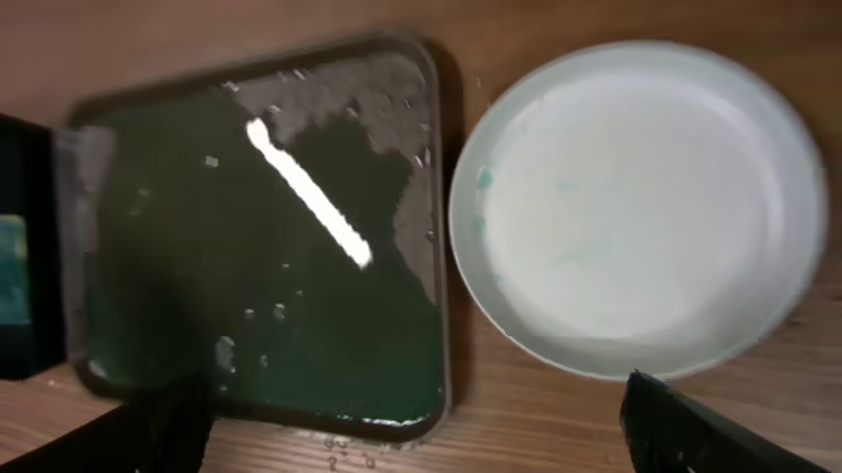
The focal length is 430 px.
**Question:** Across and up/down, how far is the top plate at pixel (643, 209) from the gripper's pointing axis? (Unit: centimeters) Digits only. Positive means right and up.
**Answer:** (13.5, -2.1)

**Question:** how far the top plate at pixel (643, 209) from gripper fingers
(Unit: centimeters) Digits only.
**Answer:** 21.7

